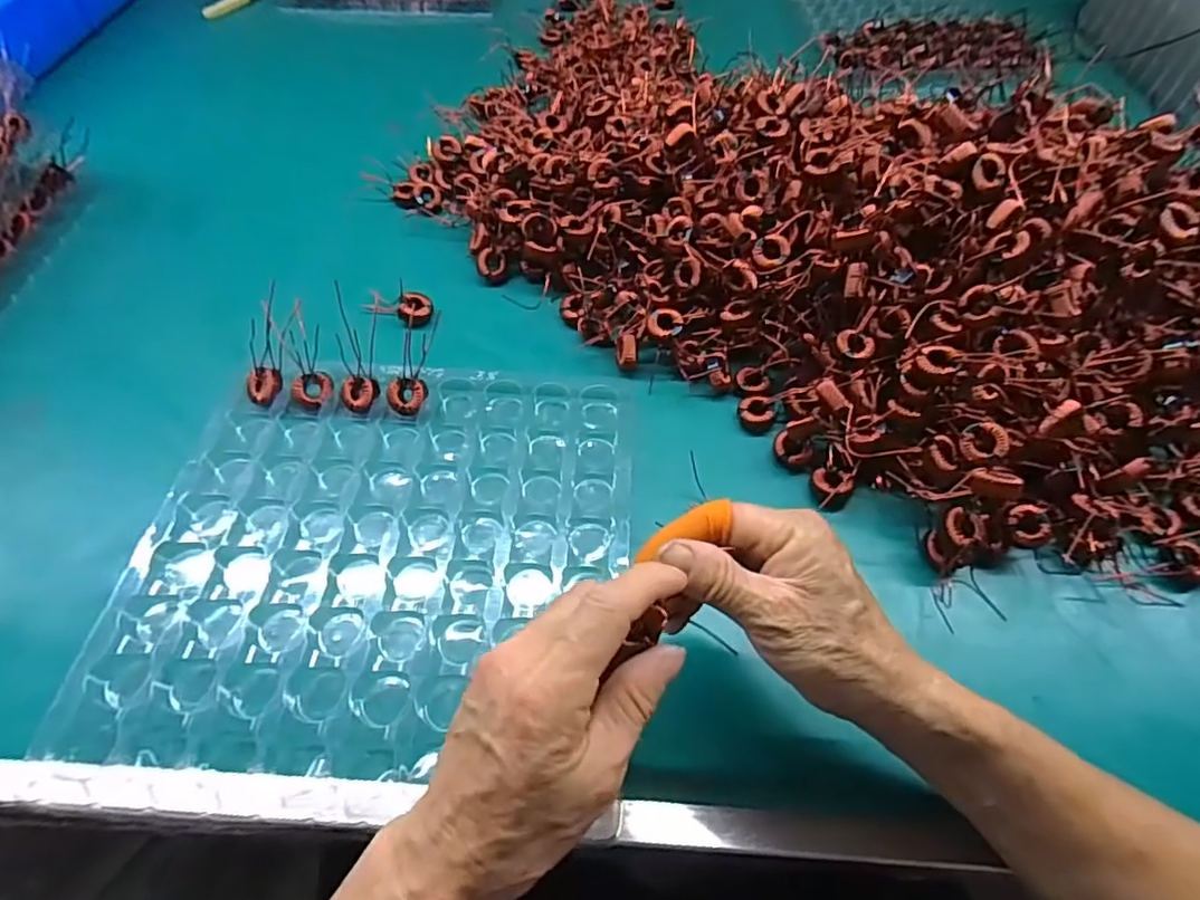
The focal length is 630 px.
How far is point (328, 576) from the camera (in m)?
0.38
